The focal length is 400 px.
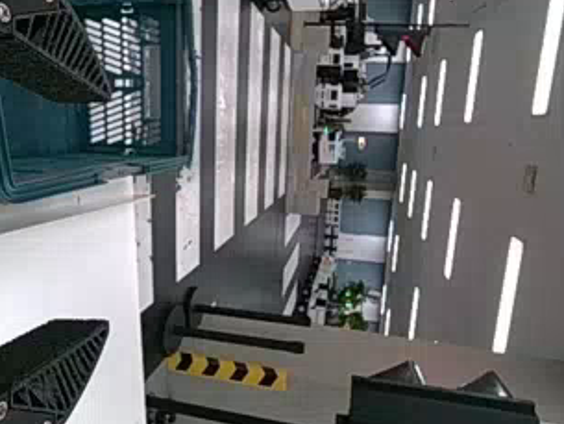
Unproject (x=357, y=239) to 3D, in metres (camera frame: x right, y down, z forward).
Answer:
(2.205, 0.815, 11.955)

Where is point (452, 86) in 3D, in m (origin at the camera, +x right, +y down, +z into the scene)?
(2.940, -2.188, 7.116)

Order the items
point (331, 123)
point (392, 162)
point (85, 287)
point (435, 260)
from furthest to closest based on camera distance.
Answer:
point (392, 162), point (331, 123), point (435, 260), point (85, 287)

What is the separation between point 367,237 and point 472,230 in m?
6.545

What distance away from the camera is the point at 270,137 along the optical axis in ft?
17.052

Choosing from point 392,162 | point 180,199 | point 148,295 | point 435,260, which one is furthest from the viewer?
point 392,162

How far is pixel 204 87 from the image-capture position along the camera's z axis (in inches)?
112.71

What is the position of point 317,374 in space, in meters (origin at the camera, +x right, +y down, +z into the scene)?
(0.219, 1.031, 2.552)

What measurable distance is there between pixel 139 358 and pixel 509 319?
162.64 inches

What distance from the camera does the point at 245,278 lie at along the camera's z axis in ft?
14.805

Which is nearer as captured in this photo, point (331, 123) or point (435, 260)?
point (435, 260)

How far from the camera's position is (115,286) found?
2.058 feet

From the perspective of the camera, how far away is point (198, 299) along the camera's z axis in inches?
121.81

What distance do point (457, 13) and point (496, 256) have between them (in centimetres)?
476.3

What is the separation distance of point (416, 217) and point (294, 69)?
4787 mm

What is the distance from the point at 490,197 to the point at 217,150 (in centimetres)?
336.1

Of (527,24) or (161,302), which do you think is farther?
(527,24)

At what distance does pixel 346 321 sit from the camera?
1056.5 centimetres

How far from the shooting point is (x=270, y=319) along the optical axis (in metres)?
2.867

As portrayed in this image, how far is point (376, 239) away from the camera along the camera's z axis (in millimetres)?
11843

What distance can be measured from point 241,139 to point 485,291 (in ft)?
10.587

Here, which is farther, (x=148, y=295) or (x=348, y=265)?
(x=348, y=265)

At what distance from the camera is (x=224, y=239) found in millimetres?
3618
